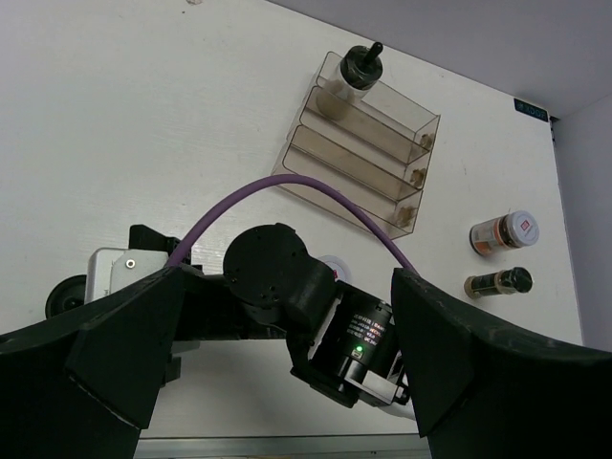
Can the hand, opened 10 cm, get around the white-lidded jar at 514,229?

Yes

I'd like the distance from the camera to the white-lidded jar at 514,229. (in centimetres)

Its depth is about 61.4 cm.

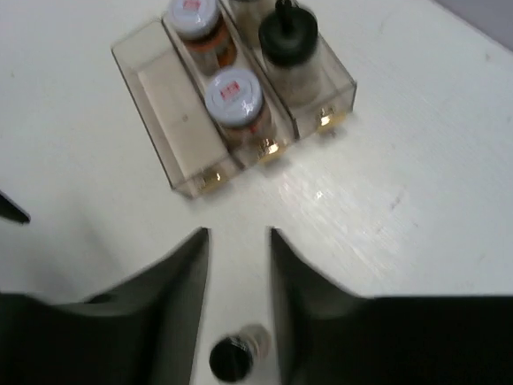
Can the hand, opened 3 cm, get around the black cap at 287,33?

No

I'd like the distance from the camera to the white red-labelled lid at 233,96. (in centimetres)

Its depth is about 36.5 cm.

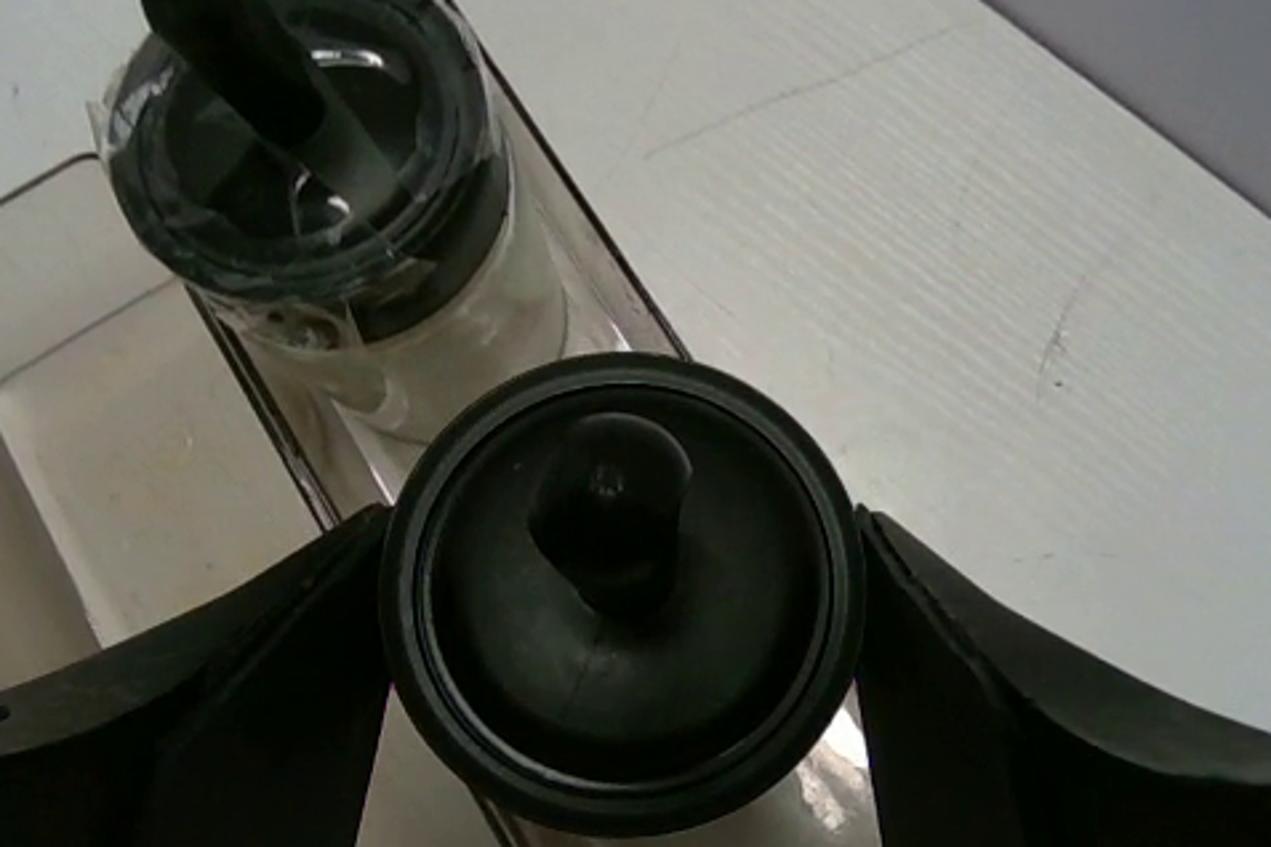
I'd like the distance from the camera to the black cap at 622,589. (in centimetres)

Its depth is about 10.3 cm.

